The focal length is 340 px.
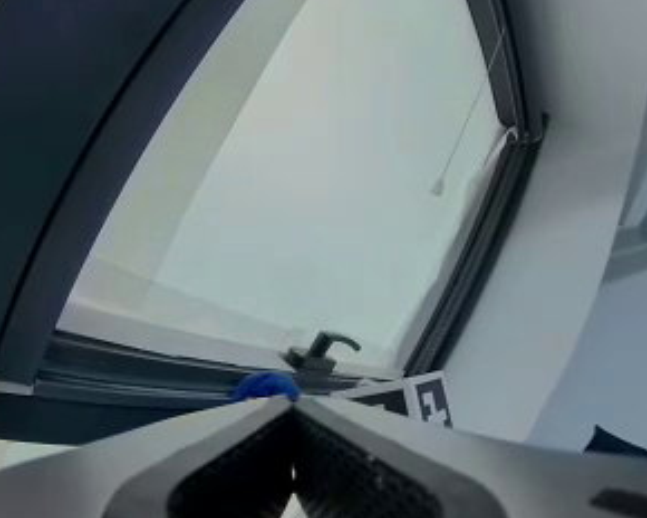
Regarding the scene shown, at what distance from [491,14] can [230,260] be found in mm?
623

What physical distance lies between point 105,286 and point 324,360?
35.1cm

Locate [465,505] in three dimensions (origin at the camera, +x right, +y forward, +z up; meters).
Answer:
(0.028, 0.056, -0.047)

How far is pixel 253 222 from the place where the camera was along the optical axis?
0.377 m

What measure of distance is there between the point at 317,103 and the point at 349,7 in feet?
0.436

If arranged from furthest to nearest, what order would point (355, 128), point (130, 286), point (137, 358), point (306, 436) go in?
point (355, 128) > point (130, 286) > point (137, 358) > point (306, 436)

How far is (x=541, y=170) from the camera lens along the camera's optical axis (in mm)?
828

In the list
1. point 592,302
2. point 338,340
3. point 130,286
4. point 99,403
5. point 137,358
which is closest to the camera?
point 99,403

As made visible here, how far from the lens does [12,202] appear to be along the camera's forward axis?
0.124 m

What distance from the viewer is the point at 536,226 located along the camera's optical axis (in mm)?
801

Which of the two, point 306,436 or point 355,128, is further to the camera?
point 355,128

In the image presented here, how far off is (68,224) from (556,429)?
3.027ft

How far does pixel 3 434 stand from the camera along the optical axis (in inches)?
7.11

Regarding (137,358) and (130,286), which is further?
(130,286)

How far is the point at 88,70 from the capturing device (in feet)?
0.421

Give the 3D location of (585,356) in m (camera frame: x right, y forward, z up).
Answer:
(0.595, 0.667, -0.227)

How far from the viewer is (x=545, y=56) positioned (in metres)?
0.670

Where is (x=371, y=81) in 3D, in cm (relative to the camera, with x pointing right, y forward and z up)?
(7.0, 42.9, 24.4)

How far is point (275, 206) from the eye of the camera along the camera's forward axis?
39.3cm

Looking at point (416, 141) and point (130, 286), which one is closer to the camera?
point (130, 286)

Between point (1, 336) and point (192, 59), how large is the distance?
0.709ft

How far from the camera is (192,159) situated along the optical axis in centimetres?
29.5

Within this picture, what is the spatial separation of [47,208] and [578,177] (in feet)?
3.441
